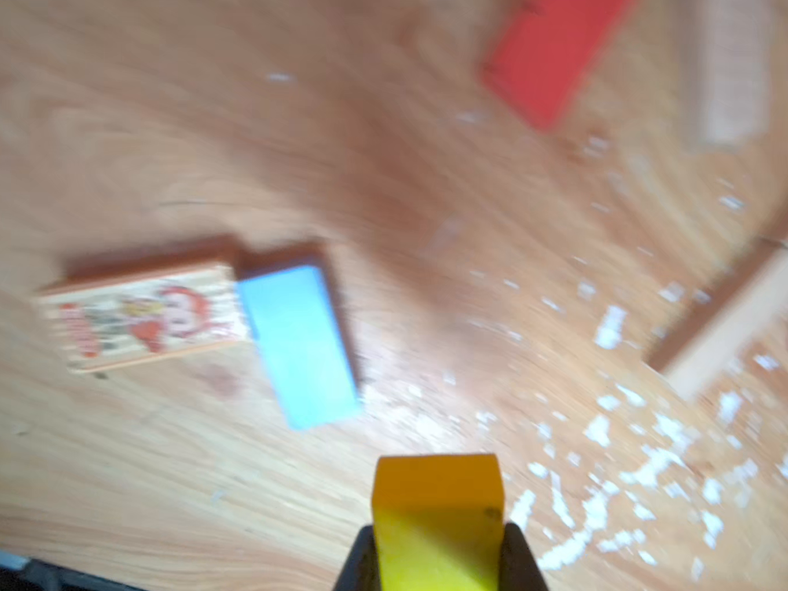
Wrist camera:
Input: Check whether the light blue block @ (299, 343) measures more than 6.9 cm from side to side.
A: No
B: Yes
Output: A
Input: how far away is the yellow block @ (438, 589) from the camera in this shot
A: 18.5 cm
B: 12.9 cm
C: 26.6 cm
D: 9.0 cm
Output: D
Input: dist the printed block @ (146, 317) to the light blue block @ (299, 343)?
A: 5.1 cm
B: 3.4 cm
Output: A
